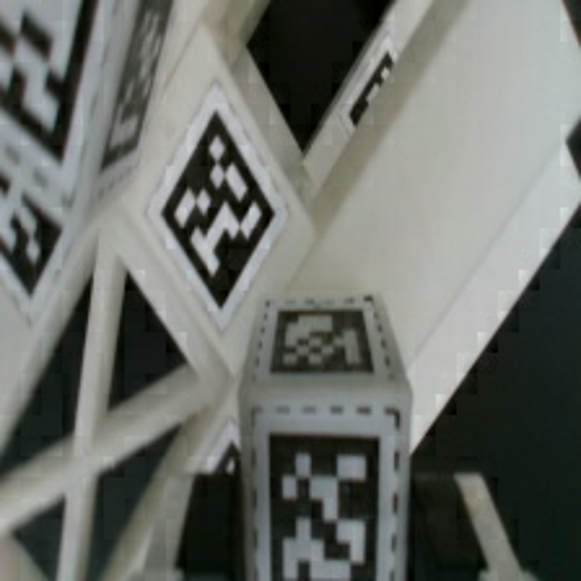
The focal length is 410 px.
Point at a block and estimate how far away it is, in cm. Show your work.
Location: (325, 429)
Edges: (242, 438), (408, 438)
Size in the image = 408 - 242 = 166 px
Real size ≈ 2.8 cm
Distance = focal length × real size / size in the image = 410 × 2.8 / 166 = 6.9 cm
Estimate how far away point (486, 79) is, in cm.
9.8
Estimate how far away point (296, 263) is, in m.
0.107
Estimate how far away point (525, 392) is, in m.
0.228
